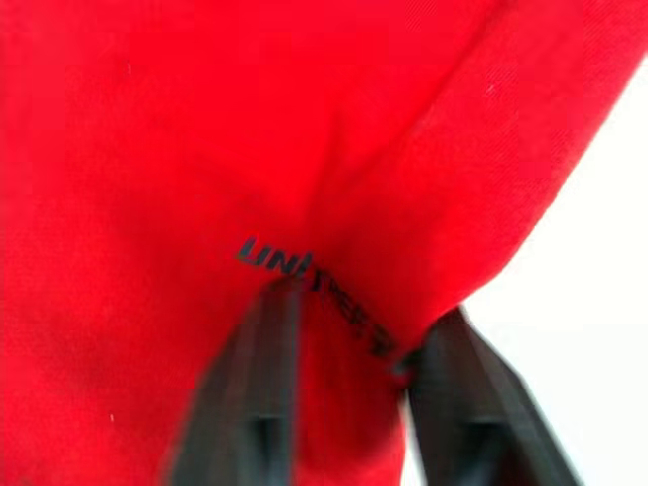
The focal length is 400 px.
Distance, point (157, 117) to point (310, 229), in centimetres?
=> 4.3 cm
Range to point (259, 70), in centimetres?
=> 8.9 cm
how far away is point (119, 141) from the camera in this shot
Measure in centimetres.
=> 9.0 cm
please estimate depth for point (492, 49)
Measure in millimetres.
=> 74 mm
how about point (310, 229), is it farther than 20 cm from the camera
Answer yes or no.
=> no
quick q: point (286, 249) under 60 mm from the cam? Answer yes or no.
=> no
